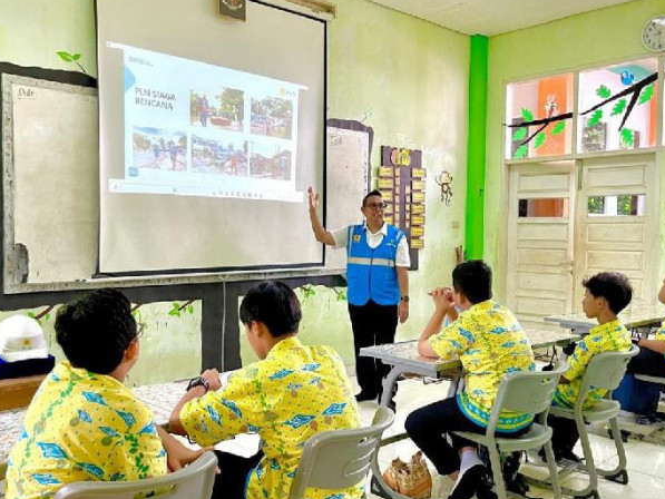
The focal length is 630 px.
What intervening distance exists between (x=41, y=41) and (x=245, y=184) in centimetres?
162

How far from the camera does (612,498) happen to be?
301cm

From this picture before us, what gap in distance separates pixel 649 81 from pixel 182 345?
473 centimetres

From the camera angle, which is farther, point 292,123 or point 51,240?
point 292,123

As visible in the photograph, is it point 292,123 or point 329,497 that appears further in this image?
point 292,123

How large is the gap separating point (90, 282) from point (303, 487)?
2766 millimetres

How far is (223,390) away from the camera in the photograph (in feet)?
5.45

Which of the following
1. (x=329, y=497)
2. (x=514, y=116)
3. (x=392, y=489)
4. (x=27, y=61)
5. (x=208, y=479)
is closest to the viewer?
(x=208, y=479)

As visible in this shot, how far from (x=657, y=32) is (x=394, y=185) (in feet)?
8.87

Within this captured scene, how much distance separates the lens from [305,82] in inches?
199

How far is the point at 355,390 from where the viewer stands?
508 centimetres

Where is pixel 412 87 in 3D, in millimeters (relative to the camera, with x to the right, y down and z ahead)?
(784, -1583, 6116)

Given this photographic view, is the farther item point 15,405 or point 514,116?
point 514,116

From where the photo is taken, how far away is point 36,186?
371cm

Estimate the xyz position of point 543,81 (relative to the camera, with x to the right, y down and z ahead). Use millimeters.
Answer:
(2194, -1747, 6515)

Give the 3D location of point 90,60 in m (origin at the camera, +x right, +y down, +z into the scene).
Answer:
(-1.52, -1.18, 3.94)

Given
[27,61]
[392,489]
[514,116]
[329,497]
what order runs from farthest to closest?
[514,116]
[27,61]
[392,489]
[329,497]

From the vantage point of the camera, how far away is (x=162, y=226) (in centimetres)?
424

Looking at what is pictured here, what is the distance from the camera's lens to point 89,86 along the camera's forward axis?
392 cm

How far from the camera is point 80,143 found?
389cm

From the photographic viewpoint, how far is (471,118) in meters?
6.78

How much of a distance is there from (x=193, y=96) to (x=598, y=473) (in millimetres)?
3425

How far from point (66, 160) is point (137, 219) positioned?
566mm
